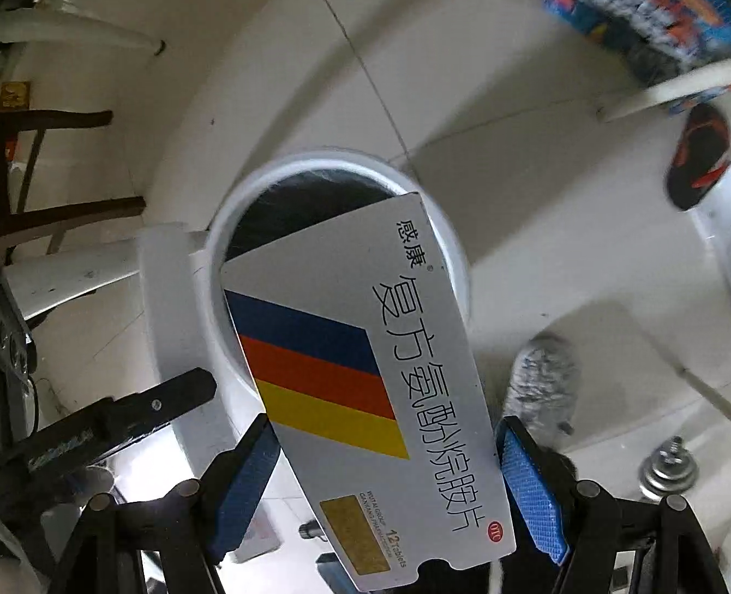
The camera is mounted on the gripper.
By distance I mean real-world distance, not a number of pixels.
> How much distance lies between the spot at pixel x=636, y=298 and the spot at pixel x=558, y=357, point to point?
From the spot at pixel x=636, y=298 to the spot at pixel x=558, y=357 it is 17.1 centimeters.
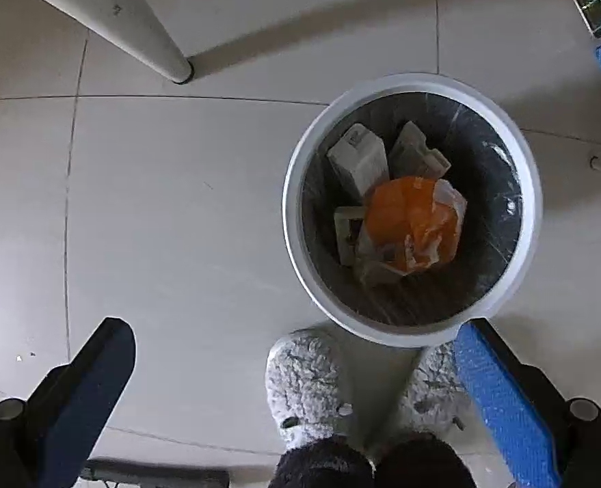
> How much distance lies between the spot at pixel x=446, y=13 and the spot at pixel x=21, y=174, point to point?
From the spot at pixel x=446, y=13 to the spot at pixel x=21, y=174 it is 79.7 centimeters.
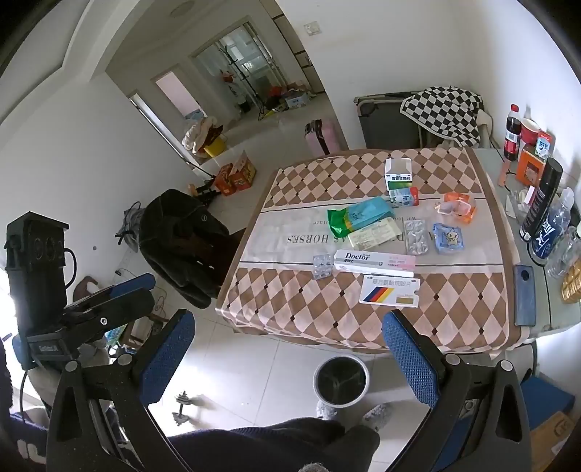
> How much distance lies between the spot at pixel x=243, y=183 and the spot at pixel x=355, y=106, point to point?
From the spot at pixel x=243, y=183 to the spot at pixel x=355, y=106 it is 153.2 centimeters.
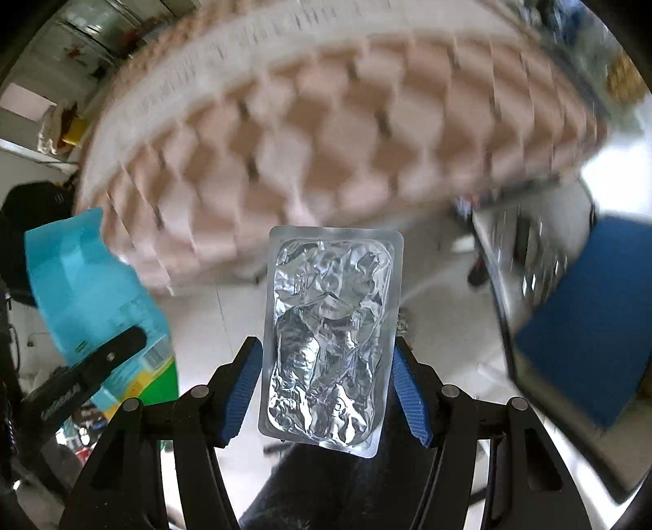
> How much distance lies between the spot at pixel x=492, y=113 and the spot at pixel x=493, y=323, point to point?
From the spot at pixel x=492, y=113 to the spot at pixel x=493, y=323 it is 87.5 centimeters.
